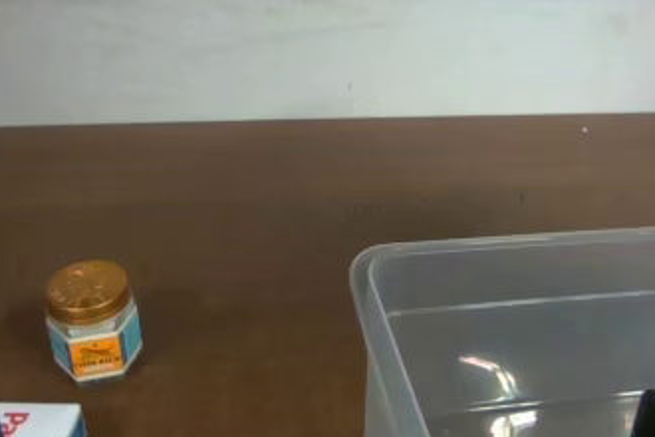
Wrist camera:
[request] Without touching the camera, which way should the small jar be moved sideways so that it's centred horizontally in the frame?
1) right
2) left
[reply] 1)
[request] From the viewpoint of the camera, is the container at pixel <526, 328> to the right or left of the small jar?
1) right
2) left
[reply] 1)
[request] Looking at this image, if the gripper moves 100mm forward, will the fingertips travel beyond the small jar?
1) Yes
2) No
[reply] 2)
